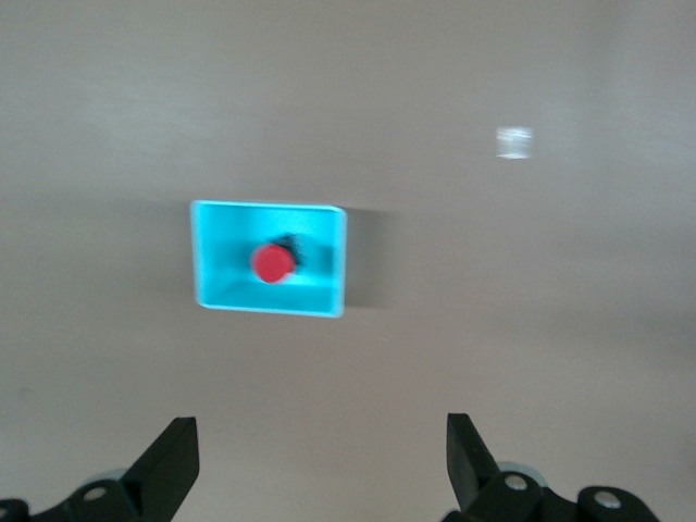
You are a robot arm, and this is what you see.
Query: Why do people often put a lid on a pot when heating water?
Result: A lid traps heat and steam, so the water boils sooner.
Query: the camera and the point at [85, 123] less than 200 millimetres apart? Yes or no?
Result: No.
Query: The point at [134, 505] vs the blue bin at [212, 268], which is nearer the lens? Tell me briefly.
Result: The point at [134, 505] is closer to the camera.
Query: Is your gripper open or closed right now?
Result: Open, fingers wide apart
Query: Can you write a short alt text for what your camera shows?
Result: A robot gripper's two black fingers reach toward a plain grey surface holding a bright container with something round inside it.
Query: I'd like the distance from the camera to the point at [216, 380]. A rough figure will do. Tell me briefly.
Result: Close to 521 millimetres.
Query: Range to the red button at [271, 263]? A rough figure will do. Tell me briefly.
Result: Looks like 400 millimetres.
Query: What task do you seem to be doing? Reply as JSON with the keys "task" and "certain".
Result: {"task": "possibly placing an object in a container or picking one out of it", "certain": false}
